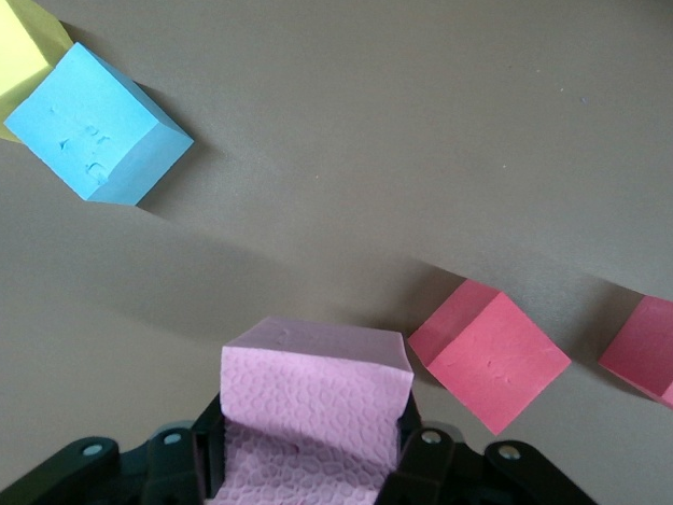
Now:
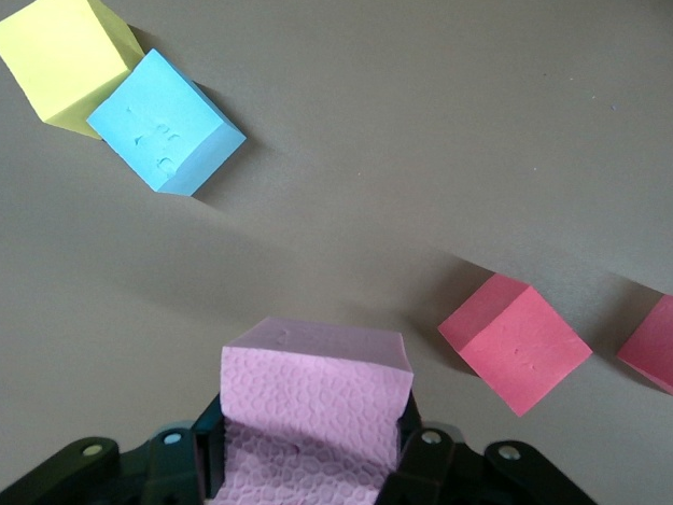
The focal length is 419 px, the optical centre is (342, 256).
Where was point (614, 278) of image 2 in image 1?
[592, 280]
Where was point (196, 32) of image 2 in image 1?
[136, 29]
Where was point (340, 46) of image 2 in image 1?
[292, 41]
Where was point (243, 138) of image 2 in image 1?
[191, 141]
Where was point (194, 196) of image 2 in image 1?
[138, 205]
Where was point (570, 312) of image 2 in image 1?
[547, 318]
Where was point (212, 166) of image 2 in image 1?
[156, 172]
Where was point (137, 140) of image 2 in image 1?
[62, 144]
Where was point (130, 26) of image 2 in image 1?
[62, 22]
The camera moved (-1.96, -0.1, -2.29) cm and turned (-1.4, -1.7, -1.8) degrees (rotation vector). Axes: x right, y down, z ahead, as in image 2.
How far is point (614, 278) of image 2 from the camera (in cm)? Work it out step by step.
In image 1: (592, 280)
Lens distortion: small
Corrected for the turn = (592, 280) rotated by (1.4, 1.7, 1.8) degrees = (608, 278)
Disparity in x = 608 - 614 = -6 px, too small to triangulate
Depth ~ 31.2 cm
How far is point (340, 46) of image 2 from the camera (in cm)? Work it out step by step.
In image 1: (292, 41)
Lens distortion: small
Corrected for the turn = (292, 41) rotated by (1.4, 1.7, 1.8) degrees = (311, 27)
Disparity in x = 311 - 340 = -29 px
Pixels from centre = 311 - 342 = -31 px
Depth = (focal length * move right - pixels from centre * move ahead) / disparity = (419 * (-1.96) - (-31) * (-2.29)) / (-29) = (-821.24 - 70.99) / (-29) = -892.23 / (-29) = 30.8 cm
